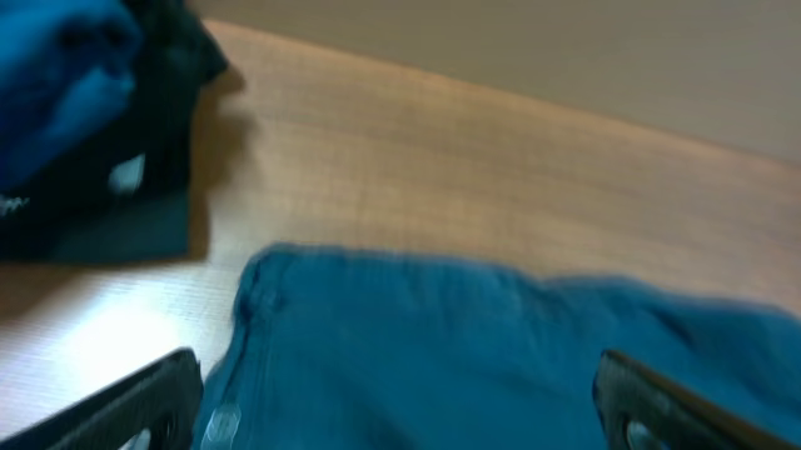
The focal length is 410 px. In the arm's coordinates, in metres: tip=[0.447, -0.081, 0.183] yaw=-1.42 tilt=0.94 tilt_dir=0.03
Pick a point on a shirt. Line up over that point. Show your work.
Shirt: at (56, 75)
Going straight down, the gripper lands at: (352, 409)
Offset right in the picture: about -0.169 m
Offset up in the picture: about 0.152 m
Picture right, in the arm's axes = (cos(yaw), sin(yaw)) = (cos(-1.42), sin(-1.42)) = (0.150, -0.989)
Picture up, in the arm's axes = (-sin(yaw), cos(yaw)) = (0.989, 0.150)
Move = offset right * picture right + offset up * picture up = -0.169 * (0.150, -0.989) + 0.152 * (0.989, 0.150) = (0.125, 0.190) m
New position = tip + move = (0.447, -0.081) + (0.125, 0.190) = (0.572, 0.109) m
Length of the move = sqrt(0.125^2 + 0.190^2) = 0.227 m
Lined up before moving (within 0.02 m)? 0.227 >= 0.02, so no
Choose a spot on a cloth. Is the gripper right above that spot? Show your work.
Cloth: at (476, 350)
Going straight down, the gripper lands at: (352, 409)
Offset right in the picture: about 0.086 m
Offset up in the picture: about 0.040 m
Picture right, in the arm's axes = (cos(yaw), sin(yaw)) = (cos(-1.42), sin(-1.42)) = (0.150, -0.989)
Picture up, in the arm's axes = (-sin(yaw), cos(yaw)) = (0.989, 0.150)
Move = offset right * picture right + offset up * picture up = 0.086 * (0.150, -0.989) + 0.040 * (0.989, 0.150) = (0.052, -0.079) m
New position = tip + move = (0.447, -0.081) + (0.052, -0.079) = (0.499, -0.160) m
Length of the move = sqrt(0.052^2 + (-0.079)^2) = 0.095 m
Lined up (within 0.02 m)? 0.095 >= 0.02, so no
